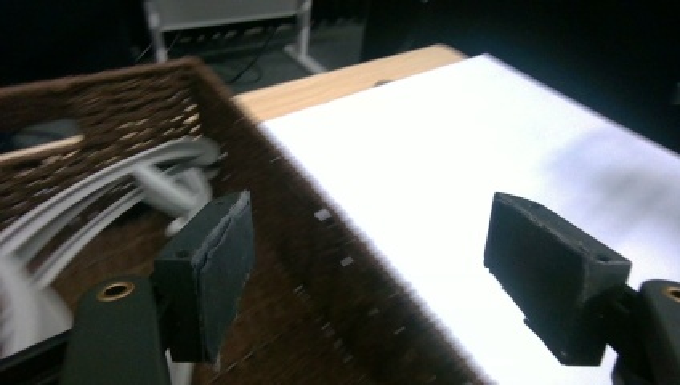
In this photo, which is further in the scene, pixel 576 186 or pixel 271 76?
pixel 271 76

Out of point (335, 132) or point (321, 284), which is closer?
point (321, 284)

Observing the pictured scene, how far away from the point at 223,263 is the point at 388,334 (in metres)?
0.131

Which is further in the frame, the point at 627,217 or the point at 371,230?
the point at 627,217

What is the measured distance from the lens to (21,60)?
122.0cm

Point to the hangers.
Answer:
[113,188]

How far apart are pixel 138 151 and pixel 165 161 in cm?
3.0

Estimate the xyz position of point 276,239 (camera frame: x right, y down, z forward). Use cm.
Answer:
(-5.0, 3.7, 27.6)

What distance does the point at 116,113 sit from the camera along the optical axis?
0.264m

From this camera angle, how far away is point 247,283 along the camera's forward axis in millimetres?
276

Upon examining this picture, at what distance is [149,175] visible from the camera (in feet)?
0.874

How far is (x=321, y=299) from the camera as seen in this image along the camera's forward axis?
0.250 metres

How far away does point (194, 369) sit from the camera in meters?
0.231

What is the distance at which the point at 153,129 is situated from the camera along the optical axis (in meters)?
0.290

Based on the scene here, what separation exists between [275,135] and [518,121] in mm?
368

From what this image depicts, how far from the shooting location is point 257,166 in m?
0.245

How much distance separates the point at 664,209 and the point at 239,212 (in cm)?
55.4

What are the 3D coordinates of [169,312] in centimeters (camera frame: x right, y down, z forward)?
(-3.2, 2.2, 6.4)
